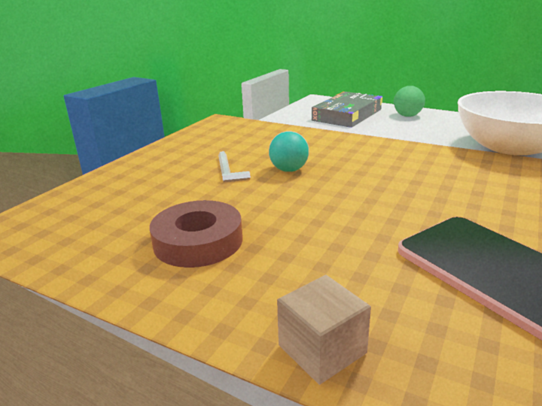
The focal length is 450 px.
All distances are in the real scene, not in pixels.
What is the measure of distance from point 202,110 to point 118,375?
72.20 inches

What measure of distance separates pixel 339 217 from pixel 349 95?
33.9 cm

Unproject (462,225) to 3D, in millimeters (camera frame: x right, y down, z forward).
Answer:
(151, 18, 354)

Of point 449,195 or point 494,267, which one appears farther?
point 449,195

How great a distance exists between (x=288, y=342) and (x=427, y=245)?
0.141 metres

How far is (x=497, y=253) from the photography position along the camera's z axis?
0.318 m

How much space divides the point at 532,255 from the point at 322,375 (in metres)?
0.186

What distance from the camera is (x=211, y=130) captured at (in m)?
0.610

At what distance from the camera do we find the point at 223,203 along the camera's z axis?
1.240 ft

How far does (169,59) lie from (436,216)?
2.648m

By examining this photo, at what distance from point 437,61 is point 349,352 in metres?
2.593

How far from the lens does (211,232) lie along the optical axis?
337 mm

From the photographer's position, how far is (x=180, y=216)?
1.184ft

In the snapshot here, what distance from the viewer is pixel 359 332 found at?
23.8 cm

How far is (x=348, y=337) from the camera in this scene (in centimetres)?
23.3

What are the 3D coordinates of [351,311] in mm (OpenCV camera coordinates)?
(41, 56, 231)

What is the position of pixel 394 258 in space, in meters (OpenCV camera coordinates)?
(0.091, 0.041, 0.332)

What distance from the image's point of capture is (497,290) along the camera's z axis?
28.3 cm

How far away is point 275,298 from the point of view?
297 millimetres
